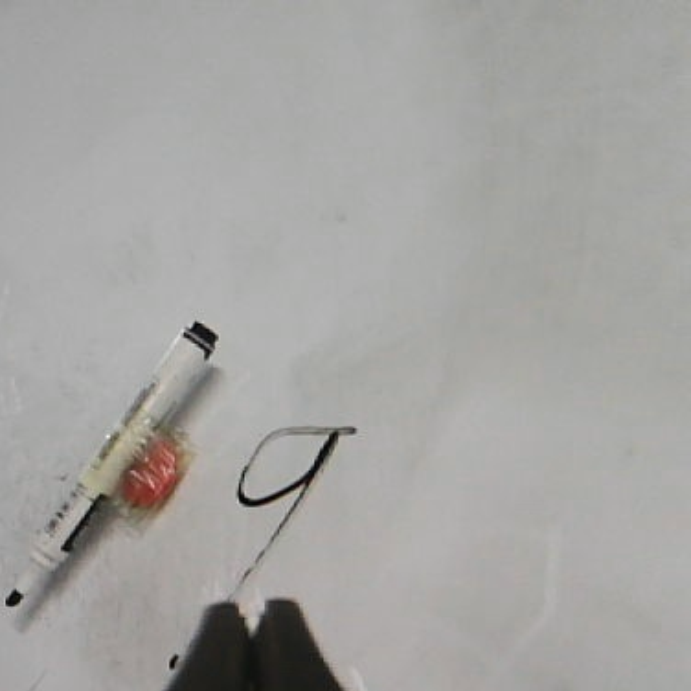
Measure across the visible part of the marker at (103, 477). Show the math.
Actual size ≈ 13.7 cm
Endpoints: (14, 605), (209, 329)
Size in pixels = sqrt((209 - 14)^2 + (605 - 329)^2) = 338 px
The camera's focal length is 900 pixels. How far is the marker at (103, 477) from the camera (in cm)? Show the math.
Depth = focal length * actual size / size in pixels = 900 * 13.7 / 338 = 36.5 cm
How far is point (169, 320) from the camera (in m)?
0.419
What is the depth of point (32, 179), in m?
0.552
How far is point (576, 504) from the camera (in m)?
0.271
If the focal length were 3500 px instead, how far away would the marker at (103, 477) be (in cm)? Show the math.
Depth = focal length * actual size / size in pixels = 3500 * 13.7 / 338 = 141.9 cm
